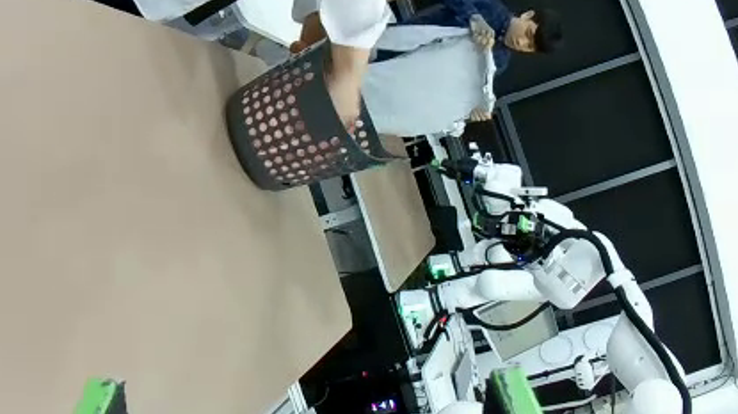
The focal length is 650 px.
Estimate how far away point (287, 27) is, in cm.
161.7
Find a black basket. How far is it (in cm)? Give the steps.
Position in the image: (288, 137)
Edge pixels: (271, 69), (326, 178)
Span in pixels = sqrt((326 - 271)^2 + (178 - 69)^2) = 122 px
Real span ≈ 20.1 cm
Distance = focal length * real span / span in pixels = 650 * 20.1 / 122 = 107.1 cm
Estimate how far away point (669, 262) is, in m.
4.475
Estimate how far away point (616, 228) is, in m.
4.599
